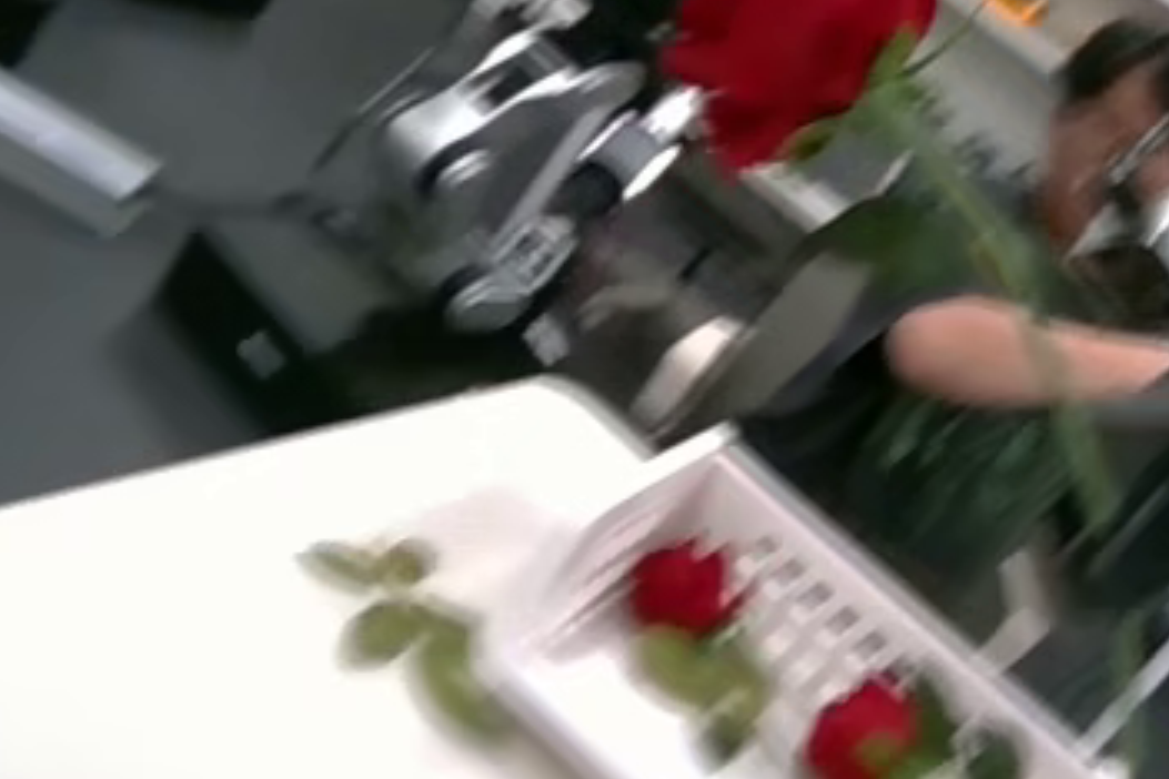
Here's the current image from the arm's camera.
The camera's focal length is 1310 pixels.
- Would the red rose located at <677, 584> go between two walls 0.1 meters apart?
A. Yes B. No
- A
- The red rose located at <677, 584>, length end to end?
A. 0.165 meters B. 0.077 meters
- B
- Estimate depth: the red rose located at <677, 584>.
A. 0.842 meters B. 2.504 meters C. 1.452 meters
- A
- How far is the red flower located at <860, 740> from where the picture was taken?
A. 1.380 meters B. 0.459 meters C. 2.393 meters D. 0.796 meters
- D
